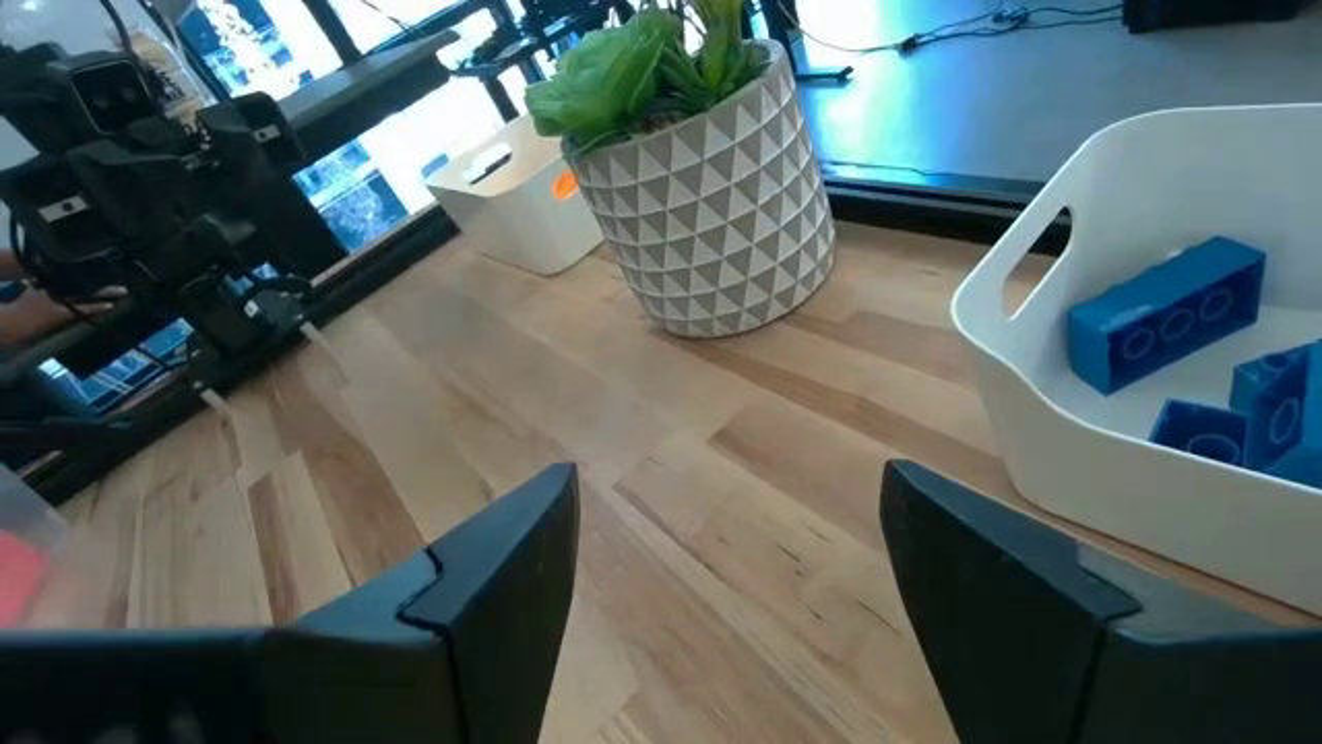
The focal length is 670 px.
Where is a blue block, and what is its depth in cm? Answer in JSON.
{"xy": [1186, 302], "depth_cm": 24.1}
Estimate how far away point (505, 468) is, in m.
0.385
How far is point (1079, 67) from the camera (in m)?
2.314
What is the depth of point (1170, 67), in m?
2.088
